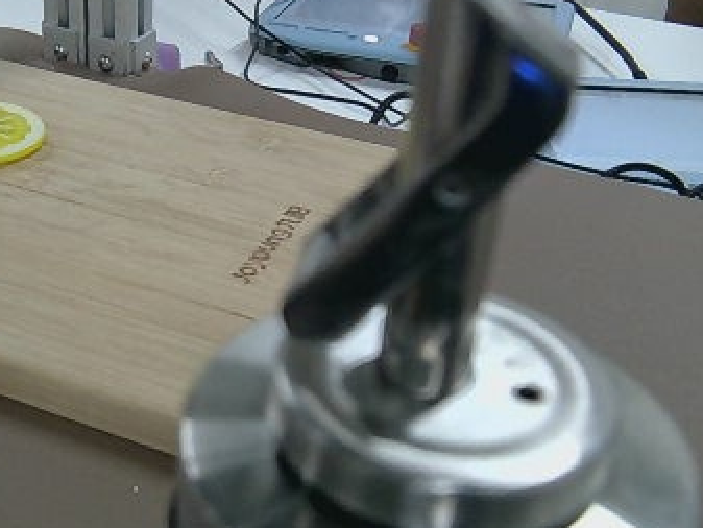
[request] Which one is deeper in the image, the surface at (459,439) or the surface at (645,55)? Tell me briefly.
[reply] That would be the surface at (645,55).
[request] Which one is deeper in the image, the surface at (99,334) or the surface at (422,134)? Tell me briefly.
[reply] That would be the surface at (99,334).
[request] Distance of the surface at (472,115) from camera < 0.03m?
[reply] no
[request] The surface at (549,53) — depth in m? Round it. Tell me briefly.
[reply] 0.07m or so.
